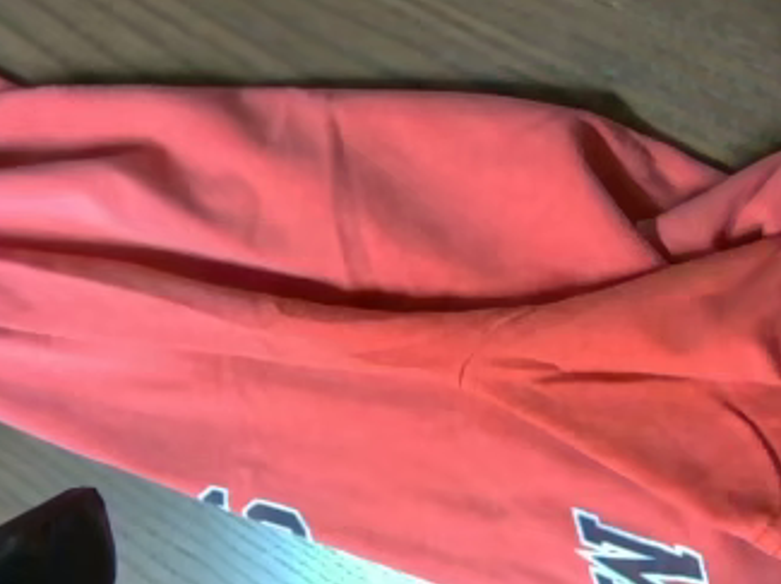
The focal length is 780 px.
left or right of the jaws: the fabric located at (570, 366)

Right.

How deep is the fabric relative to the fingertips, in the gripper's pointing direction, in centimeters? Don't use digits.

Fourteen centimetres.

